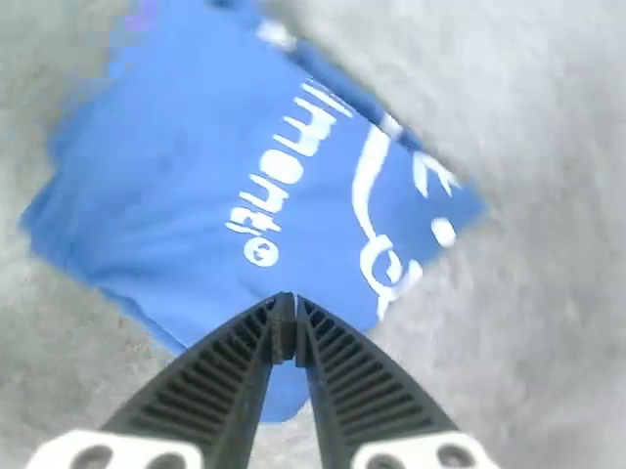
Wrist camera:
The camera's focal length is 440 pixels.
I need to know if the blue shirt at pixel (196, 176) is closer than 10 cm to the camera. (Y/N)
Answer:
N.
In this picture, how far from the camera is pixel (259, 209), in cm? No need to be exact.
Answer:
Approximately 23 cm.
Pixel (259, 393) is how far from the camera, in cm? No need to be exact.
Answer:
Approximately 11 cm.
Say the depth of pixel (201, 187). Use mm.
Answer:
Approximately 220 mm.
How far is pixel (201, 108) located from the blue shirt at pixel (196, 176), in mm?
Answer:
Approximately 33 mm.
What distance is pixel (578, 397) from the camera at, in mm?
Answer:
Approximately 259 mm.
